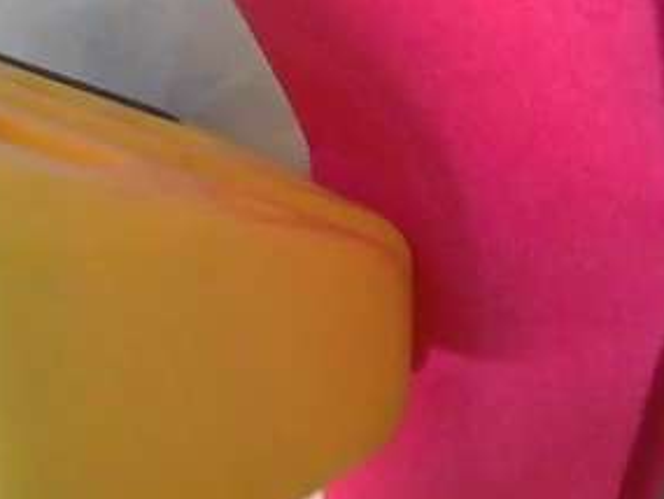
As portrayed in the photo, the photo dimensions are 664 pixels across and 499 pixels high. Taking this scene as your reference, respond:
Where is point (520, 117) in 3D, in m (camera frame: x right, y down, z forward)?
(0.015, -0.010, 0.074)

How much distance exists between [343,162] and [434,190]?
0.012 metres

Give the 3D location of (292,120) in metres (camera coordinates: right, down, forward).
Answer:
(-0.004, -0.013, 0.097)

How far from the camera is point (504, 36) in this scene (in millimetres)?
75

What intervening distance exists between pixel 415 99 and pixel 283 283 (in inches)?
1.13

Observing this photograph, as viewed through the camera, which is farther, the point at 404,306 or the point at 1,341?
the point at 404,306

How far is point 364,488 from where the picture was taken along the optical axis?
0.088 metres

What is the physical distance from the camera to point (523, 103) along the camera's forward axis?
0.074 m

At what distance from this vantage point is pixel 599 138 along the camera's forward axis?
69 millimetres

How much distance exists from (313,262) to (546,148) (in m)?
0.023

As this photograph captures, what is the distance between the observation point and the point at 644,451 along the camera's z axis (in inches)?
2.66

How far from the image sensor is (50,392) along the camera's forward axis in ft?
0.160

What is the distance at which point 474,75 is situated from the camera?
7.7 cm

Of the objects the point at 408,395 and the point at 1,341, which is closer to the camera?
the point at 1,341

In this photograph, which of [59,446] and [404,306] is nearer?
[59,446]

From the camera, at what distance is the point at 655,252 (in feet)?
0.218

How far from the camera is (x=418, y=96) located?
3.23 inches

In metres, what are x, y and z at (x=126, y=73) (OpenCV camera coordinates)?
(-0.026, -0.022, 0.121)

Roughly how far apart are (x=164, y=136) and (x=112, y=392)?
3.4 centimetres

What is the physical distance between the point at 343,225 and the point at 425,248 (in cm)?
1.3
